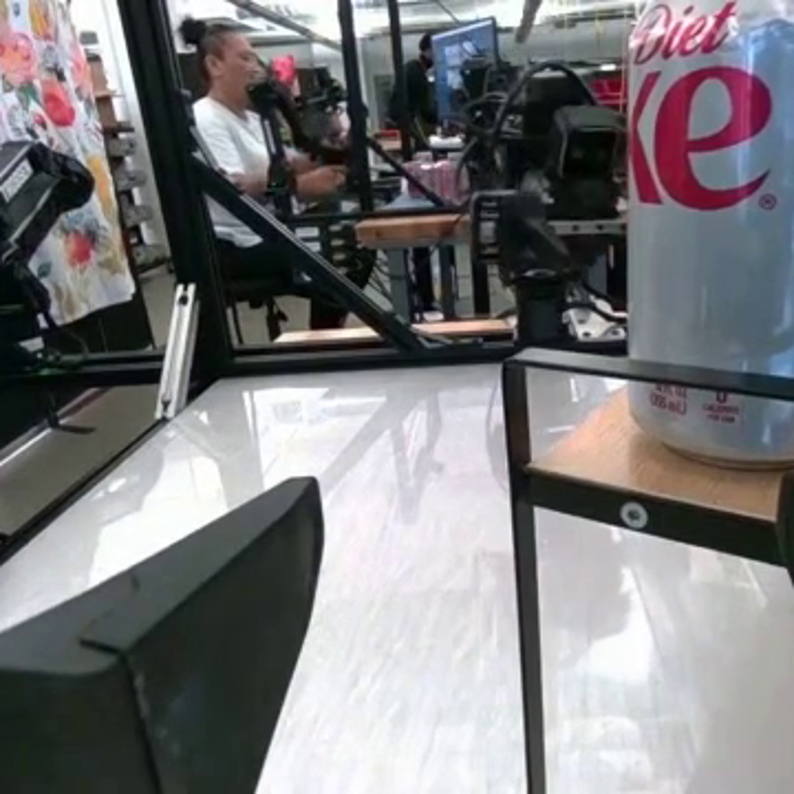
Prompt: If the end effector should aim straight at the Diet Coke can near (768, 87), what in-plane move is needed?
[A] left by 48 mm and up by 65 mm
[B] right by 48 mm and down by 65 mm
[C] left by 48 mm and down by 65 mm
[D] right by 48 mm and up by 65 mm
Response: [D]

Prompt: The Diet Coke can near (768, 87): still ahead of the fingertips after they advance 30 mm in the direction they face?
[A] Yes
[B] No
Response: [A]

